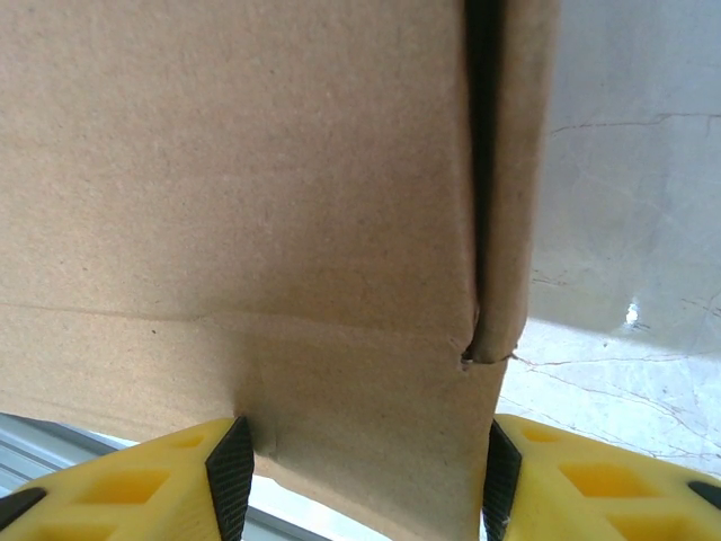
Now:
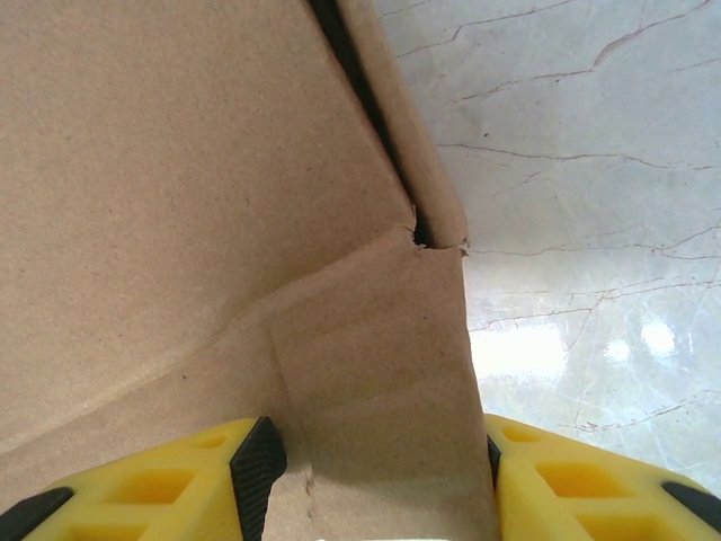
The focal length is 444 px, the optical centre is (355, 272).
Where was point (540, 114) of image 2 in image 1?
out of view
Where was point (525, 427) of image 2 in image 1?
on the gripper
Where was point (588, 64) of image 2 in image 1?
out of view
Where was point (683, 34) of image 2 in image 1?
out of view
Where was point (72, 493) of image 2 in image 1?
on the gripper
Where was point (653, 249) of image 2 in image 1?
out of view
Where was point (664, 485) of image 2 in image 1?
on the gripper
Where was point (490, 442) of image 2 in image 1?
on the gripper
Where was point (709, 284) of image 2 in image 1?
out of view
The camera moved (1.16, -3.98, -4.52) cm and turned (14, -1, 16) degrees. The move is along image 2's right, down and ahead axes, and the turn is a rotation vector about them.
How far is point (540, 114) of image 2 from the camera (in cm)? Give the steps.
In image 1: out of view, so can't triangulate
Estimated depth ≈ 11.4 cm
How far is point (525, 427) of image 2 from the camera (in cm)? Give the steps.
In image 1: it moves with the camera, so can't triangulate
Estimated depth ≈ 8.0 cm
